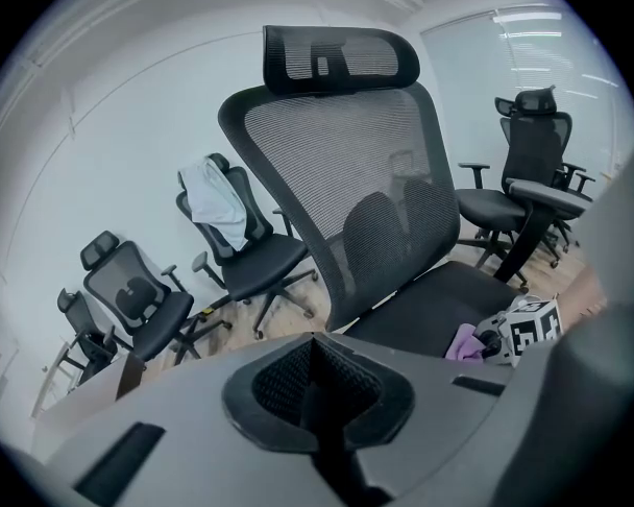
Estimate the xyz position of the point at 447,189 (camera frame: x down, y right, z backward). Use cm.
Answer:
(-17.1, 34.8, -33.7)

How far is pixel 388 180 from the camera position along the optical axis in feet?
0.967

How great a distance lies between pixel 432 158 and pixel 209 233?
1154 mm

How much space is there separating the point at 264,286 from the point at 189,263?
828 mm

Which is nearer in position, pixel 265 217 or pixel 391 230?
pixel 391 230

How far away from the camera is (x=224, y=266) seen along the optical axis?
3.183 feet

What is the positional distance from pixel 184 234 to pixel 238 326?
0.824 m

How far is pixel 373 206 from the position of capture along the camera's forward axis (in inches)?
11.58

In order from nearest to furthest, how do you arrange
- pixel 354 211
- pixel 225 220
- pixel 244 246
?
1. pixel 354 211
2. pixel 225 220
3. pixel 244 246

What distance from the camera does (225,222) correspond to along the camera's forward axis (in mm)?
924

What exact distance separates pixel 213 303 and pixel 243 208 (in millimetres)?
954

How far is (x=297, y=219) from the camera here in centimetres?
25.1

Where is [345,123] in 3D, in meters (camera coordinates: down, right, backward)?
(-0.252, 0.057, -0.255)

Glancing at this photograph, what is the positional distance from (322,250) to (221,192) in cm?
96.4

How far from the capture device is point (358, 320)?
0.420 metres

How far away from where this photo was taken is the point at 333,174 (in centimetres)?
26.5

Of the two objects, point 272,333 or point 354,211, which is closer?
point 354,211

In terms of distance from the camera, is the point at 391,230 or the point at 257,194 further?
the point at 257,194

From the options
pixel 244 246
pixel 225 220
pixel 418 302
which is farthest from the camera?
pixel 244 246

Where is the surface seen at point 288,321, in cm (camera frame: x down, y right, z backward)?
(46.7, -19.4, -101.3)

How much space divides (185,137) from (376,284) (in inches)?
55.43

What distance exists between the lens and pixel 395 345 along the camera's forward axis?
31.5cm

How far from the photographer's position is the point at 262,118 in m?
0.218
